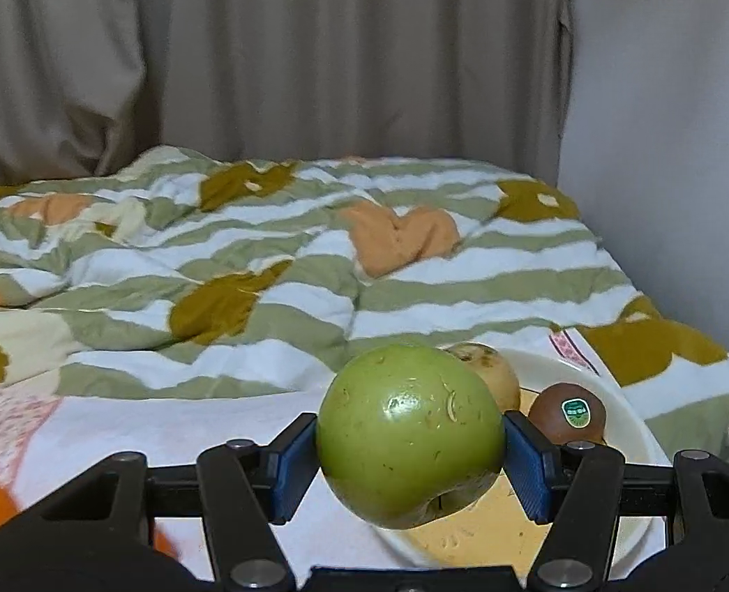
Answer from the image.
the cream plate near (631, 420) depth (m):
0.320
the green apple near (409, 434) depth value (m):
0.120
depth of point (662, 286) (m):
0.955
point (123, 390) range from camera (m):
0.645
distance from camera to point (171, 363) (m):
0.694
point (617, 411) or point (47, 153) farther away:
point (47, 153)
